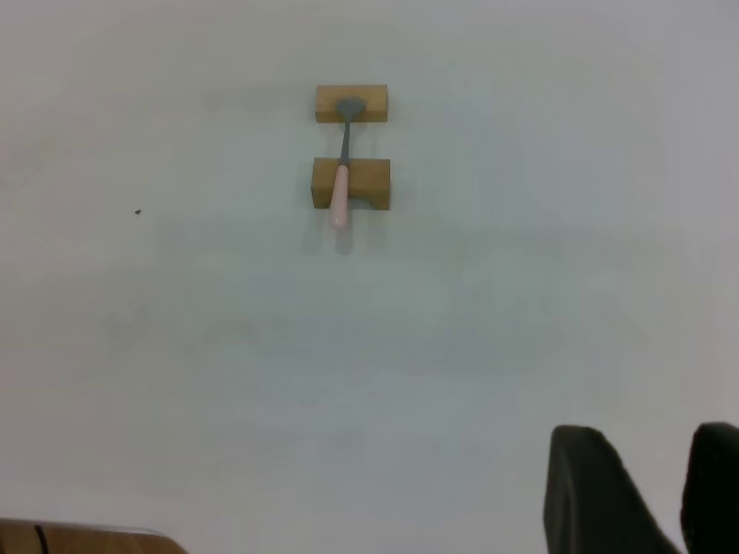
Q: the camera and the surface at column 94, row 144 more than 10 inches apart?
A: Yes
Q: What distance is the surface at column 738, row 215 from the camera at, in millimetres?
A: 546 millimetres, roughly.
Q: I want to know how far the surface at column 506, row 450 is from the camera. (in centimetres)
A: 46.6 centimetres.
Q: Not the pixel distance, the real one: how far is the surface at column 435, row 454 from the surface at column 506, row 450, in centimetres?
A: Looks like 4.6 centimetres.
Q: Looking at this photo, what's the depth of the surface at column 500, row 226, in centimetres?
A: Somewhere near 54.7 centimetres.
